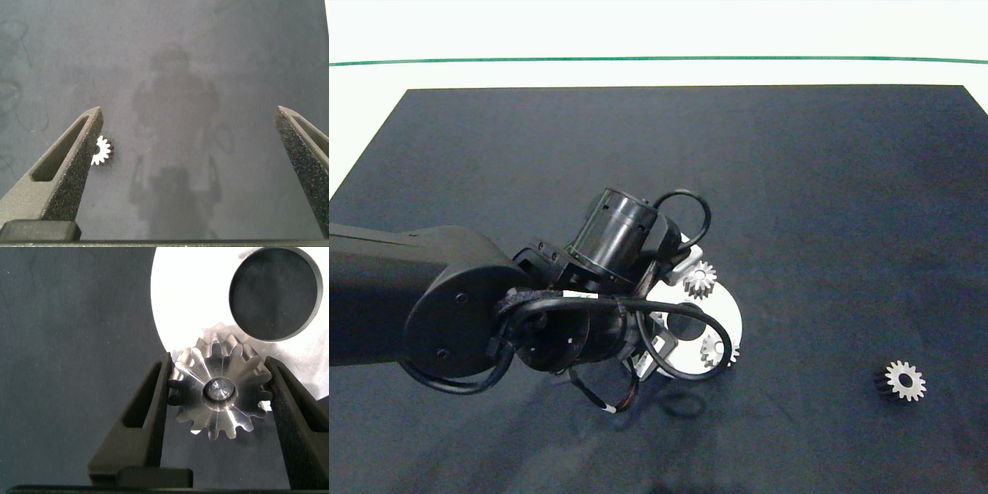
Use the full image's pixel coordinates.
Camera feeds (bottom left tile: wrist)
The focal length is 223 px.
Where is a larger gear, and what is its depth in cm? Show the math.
Position in the image: (218, 399)
Edge pixels: (170, 386), (262, 386)
Span in pixels = 262 - 170 = 92 px
Physical span ≈ 4.3 cm
Depth = focal length × physical span / span in pixels = 223 × 4.3 / 92 = 10.4 cm
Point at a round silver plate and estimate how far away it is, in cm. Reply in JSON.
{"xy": [184, 302], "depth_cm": 12.6}
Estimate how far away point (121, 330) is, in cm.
13.4
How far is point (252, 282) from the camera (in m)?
0.126
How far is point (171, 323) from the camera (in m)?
0.129
